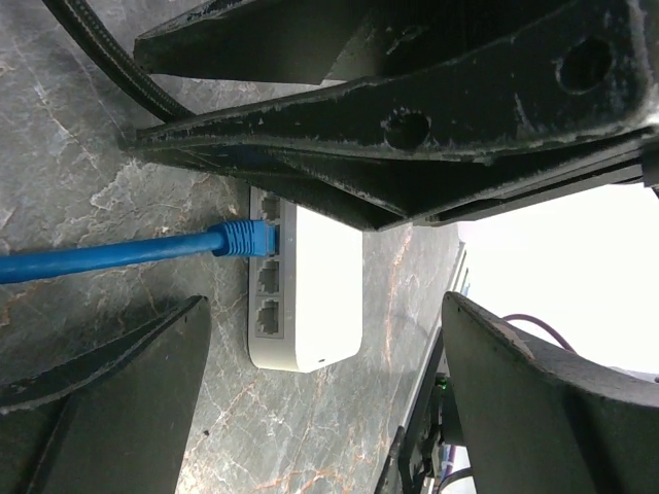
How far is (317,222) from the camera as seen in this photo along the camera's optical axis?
0.610 ft

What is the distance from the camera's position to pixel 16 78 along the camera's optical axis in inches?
4.04

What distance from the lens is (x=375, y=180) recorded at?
126 mm

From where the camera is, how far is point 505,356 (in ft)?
0.311

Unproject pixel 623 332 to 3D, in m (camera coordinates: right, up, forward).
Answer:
(0.435, -0.127, 0.652)

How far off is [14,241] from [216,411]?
3.59 inches

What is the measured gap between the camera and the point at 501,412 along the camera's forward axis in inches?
3.81

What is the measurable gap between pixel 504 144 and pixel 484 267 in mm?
652

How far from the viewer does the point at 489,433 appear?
0.105 m

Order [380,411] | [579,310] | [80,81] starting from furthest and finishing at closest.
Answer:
[579,310] → [380,411] → [80,81]

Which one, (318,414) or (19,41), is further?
(318,414)

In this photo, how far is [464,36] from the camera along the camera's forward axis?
4.38 inches

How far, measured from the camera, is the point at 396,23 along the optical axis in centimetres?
11.7

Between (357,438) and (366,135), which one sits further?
(357,438)

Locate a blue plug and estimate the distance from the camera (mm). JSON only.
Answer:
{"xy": [246, 240], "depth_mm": 161}

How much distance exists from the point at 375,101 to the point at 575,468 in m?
0.075

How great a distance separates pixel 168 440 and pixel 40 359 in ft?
0.119

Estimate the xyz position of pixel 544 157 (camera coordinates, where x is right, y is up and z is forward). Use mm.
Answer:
(41, 17, 85)
